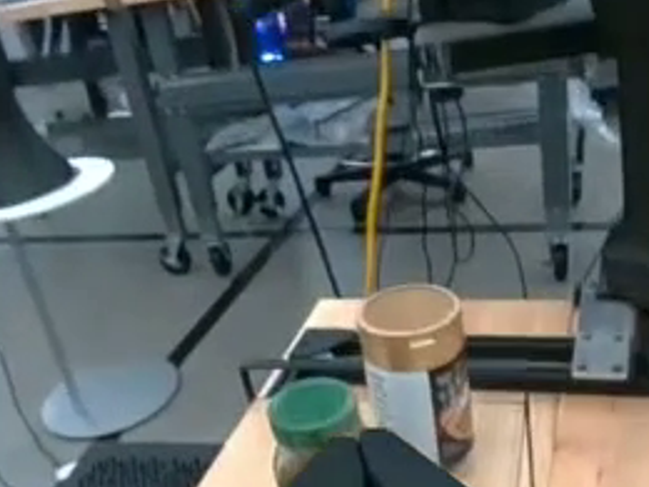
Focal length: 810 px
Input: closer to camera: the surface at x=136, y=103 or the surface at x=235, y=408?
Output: surface at x=235, y=408
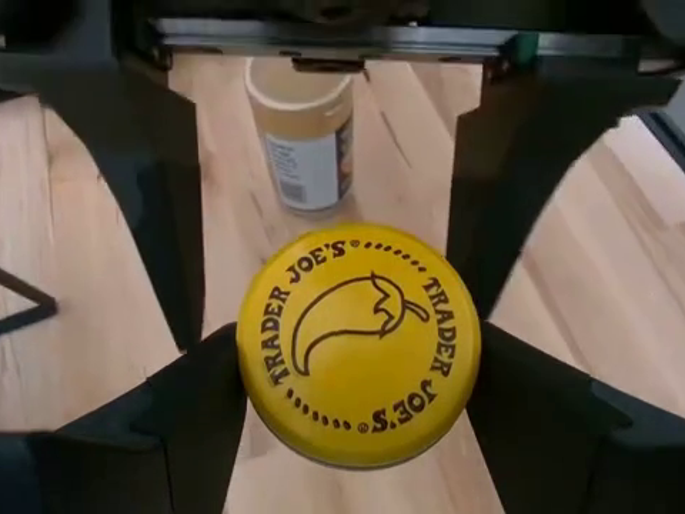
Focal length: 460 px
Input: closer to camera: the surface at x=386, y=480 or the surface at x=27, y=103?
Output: surface at x=386, y=480
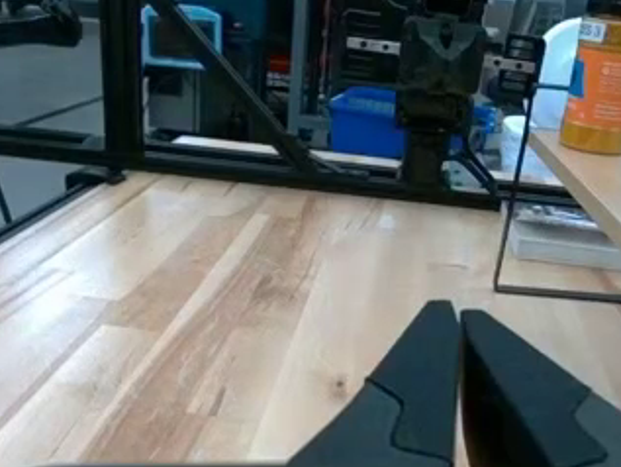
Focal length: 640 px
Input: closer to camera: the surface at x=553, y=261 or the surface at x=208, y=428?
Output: surface at x=208, y=428
